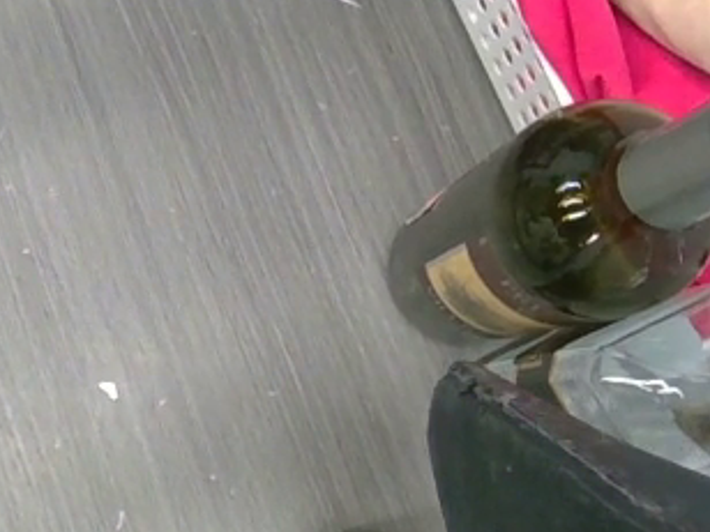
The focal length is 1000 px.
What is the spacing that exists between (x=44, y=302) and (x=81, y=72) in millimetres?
124

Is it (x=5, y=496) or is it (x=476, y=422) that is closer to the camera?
(x=476, y=422)

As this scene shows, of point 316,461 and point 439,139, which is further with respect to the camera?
point 439,139

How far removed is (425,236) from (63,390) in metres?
0.197

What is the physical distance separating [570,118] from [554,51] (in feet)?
0.412

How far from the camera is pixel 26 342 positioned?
48.7cm

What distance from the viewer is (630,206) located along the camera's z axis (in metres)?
0.309

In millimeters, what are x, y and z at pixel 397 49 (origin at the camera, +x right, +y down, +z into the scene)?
(20, -115, 544)

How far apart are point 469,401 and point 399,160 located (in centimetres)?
40.5

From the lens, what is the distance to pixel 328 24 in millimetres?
539

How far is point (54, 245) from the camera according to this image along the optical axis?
1.630ft

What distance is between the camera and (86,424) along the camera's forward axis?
1.599ft

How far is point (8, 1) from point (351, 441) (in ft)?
0.963

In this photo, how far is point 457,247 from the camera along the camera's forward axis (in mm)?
393

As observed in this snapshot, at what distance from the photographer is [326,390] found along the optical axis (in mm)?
512

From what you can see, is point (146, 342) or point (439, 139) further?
point (439, 139)

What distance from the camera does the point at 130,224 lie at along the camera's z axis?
0.505 meters

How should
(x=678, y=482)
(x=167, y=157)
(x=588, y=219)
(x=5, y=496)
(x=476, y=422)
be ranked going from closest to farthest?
(x=678, y=482)
(x=476, y=422)
(x=588, y=219)
(x=5, y=496)
(x=167, y=157)

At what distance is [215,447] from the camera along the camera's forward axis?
49.8 cm

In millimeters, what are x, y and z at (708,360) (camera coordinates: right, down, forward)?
(102, 28, 320)

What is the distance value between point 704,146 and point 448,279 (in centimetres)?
16.2

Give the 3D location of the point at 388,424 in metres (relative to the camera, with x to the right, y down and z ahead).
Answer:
(0.014, 0.080, 0.515)

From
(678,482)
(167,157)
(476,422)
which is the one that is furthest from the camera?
(167,157)
